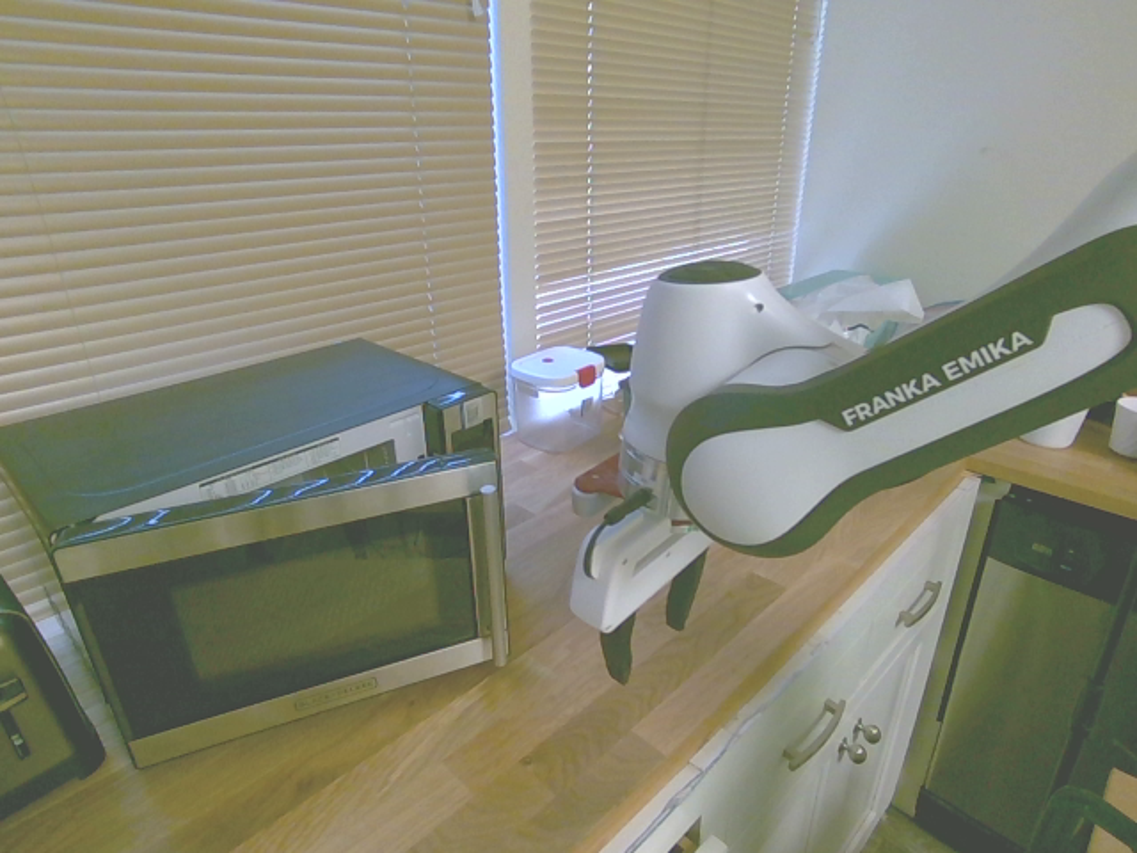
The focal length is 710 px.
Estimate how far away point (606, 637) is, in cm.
57.1
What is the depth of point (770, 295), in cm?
44.2
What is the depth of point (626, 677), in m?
0.588
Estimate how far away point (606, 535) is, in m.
0.486
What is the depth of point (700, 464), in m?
0.376
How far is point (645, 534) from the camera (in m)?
0.501
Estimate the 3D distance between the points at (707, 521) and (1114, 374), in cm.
18.9
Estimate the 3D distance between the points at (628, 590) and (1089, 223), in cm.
34.2
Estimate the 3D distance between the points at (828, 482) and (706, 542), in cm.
25.9
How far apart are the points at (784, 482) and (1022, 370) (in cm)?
11.2
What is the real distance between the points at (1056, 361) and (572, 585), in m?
0.325
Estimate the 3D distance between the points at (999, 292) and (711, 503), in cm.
16.4
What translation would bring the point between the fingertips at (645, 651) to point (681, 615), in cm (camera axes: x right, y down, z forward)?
3.4, -2.8, 1.4
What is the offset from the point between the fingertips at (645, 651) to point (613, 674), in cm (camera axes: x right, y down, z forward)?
-3.1, 0.7, -3.8
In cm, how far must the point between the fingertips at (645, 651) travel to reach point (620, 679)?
5.0
